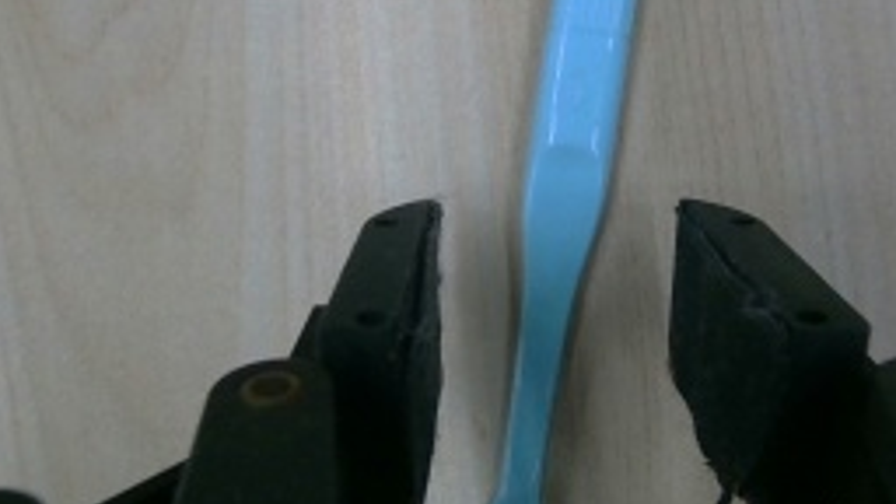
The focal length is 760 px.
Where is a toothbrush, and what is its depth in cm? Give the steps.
Pixel: (582, 82)
Opposite edges: (525, 200), (601, 211)
Size in the image = sqrt((601 - 525)^2 + (211 - 200)^2) = 77 px
Actual size: about 1.2 cm
Depth = focal length * actual size / size in the image = 760 * 1.2 / 77 = 11.8 cm
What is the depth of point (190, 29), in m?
0.132
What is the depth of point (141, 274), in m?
0.132
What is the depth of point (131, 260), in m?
0.132
